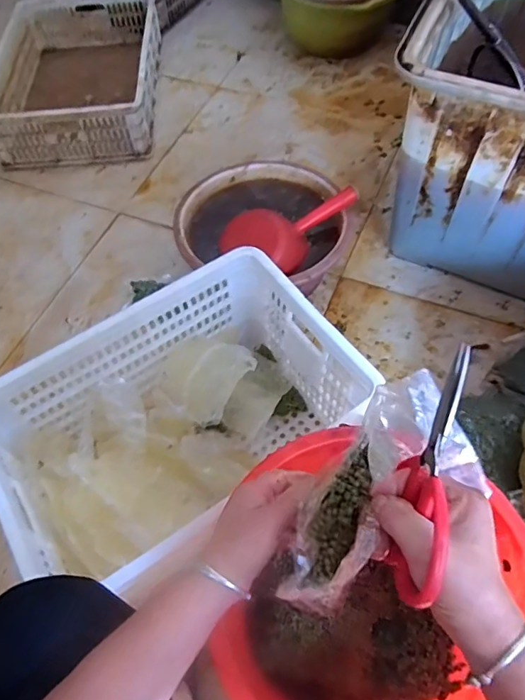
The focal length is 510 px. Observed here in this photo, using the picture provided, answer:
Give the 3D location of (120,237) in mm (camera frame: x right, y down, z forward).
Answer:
(-358, -283, 1260)

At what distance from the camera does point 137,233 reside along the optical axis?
125.4 centimetres

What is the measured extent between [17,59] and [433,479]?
5.882 feet

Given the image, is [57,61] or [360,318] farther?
[57,61]

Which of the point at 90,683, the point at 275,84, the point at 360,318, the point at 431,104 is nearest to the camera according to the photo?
the point at 90,683

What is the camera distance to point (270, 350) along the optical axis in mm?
1001

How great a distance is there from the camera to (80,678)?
353 mm

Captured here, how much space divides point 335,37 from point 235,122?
0.442 metres

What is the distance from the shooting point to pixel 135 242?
4.069ft

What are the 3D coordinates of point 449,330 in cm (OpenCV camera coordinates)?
(38.9, -4.0, 107.4)

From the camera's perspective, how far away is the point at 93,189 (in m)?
1.366

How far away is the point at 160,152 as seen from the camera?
1.437m

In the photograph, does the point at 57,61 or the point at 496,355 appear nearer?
the point at 496,355

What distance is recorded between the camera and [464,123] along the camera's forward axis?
2.809 feet

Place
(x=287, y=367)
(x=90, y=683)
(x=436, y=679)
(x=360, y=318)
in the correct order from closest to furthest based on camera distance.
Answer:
1. (x=90, y=683)
2. (x=436, y=679)
3. (x=287, y=367)
4. (x=360, y=318)

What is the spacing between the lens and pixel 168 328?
870 mm

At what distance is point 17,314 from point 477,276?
40.36 inches

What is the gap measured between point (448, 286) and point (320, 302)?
0.940ft

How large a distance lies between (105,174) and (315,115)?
2.064 ft

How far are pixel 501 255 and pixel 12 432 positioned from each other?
3.102ft

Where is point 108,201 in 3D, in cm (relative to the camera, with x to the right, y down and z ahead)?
(-40.9, -39.2, 132.8)

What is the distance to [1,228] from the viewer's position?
1288 millimetres

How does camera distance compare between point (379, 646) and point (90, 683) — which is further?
point (379, 646)
